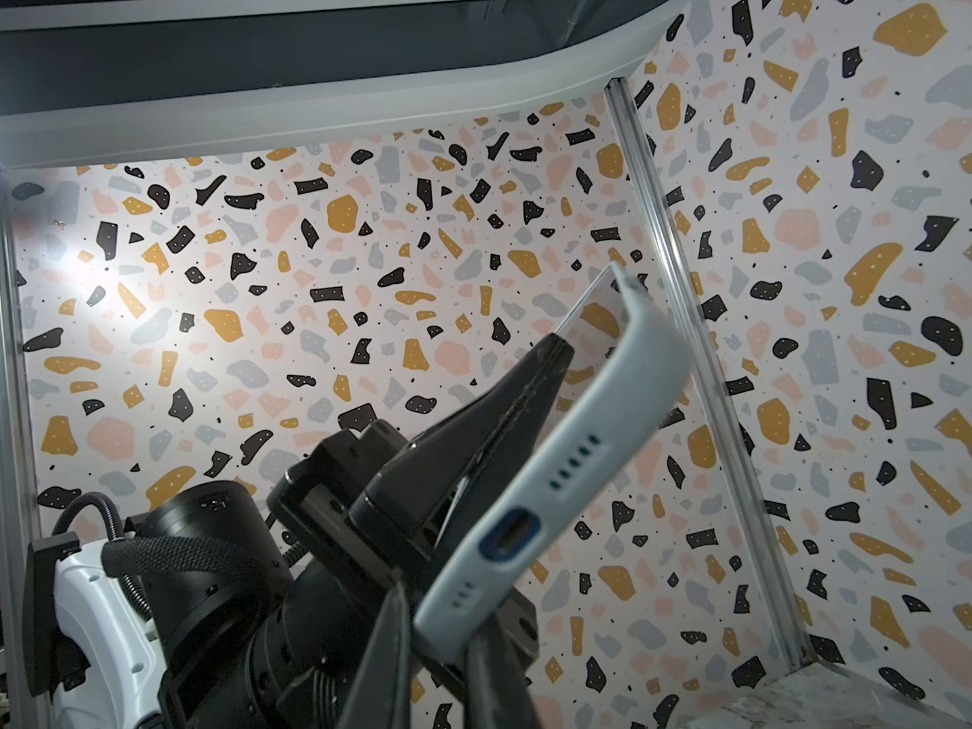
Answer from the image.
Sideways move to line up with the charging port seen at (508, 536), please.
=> right by 1.1 centimetres
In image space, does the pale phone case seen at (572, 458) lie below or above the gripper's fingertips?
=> above
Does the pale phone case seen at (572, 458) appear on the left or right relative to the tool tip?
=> right
